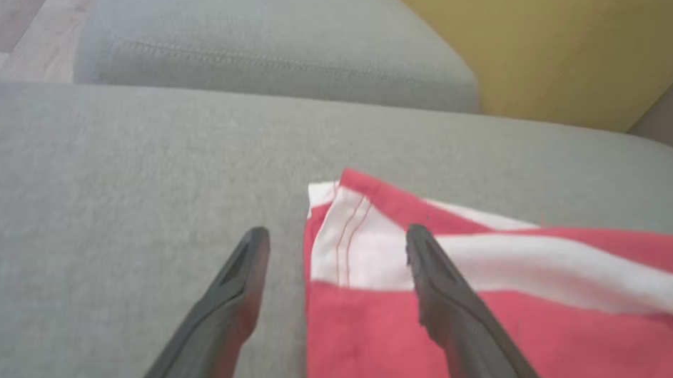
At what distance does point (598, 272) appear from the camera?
149 mm

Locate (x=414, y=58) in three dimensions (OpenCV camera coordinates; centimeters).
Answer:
(11.0, -18.5, 50.2)

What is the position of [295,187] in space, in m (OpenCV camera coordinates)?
(-0.022, -0.001, 0.186)

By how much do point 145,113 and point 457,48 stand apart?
0.607 meters

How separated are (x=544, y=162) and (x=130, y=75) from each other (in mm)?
402

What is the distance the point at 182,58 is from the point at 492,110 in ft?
1.600

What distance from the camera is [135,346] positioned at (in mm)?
109

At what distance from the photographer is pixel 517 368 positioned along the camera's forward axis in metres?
0.061

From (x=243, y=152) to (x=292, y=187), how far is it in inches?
1.56

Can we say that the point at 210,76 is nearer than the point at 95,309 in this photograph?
No

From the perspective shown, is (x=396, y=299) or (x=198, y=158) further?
(x=198, y=158)

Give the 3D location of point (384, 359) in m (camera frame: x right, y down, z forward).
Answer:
(0.016, 0.058, 0.114)

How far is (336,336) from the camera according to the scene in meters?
0.120

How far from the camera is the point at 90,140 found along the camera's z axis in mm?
180

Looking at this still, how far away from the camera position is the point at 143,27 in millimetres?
367

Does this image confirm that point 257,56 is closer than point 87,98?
No

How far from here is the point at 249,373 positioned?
0.111 metres

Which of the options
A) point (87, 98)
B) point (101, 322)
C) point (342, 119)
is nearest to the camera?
point (101, 322)

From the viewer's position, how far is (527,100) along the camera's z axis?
557mm

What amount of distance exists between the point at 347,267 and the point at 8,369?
11.3 cm

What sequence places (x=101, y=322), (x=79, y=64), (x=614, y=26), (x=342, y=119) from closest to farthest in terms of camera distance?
1. (x=101, y=322)
2. (x=342, y=119)
3. (x=79, y=64)
4. (x=614, y=26)

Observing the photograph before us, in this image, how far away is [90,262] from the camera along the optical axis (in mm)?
126
